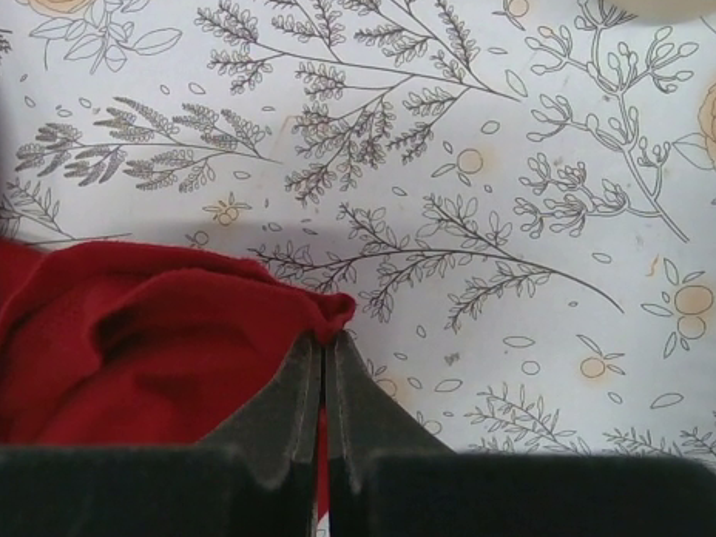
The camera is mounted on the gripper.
Prompt: State how much farther from the camera the spot at (x=497, y=338) is than the spot at (x=170, y=287).
a: 3.2 centimeters
b: 4.6 centimeters
Response: b

Prompt: Of the two, the spot at (x=428, y=226) and the spot at (x=164, y=310), which is closest to the camera?
a: the spot at (x=428, y=226)
b: the spot at (x=164, y=310)
Response: b

Prompt: Please tell me the depth of the spot at (x=389, y=253) as seen from the camera.
a: 23.2 centimeters
b: 13.7 centimeters
c: 8.1 centimeters
d: 39.4 centimeters
Response: a

Prompt: What's the depth to the spot at (x=355, y=224)?
a: 39.3 centimeters
b: 66.9 centimeters
c: 13.6 centimeters
d: 23.1 centimeters
Response: d

Prompt: please estimate depth for the spot at (x=124, y=67)
a: 12.1 centimeters
b: 23.2 centimeters
Response: b

